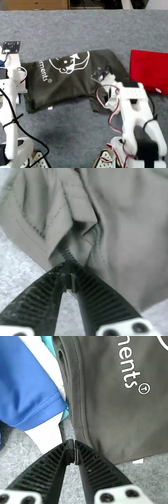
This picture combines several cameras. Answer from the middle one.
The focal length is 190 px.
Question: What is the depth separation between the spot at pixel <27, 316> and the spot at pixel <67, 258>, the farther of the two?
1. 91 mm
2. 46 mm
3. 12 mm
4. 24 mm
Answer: 2

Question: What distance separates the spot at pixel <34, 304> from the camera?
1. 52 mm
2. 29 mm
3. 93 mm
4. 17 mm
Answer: 3

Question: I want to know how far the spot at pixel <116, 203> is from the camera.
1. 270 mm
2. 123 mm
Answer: 2

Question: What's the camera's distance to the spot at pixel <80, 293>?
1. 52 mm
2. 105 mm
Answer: 2

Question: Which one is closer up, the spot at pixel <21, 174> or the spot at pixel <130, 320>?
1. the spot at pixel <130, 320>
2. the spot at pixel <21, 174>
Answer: 1

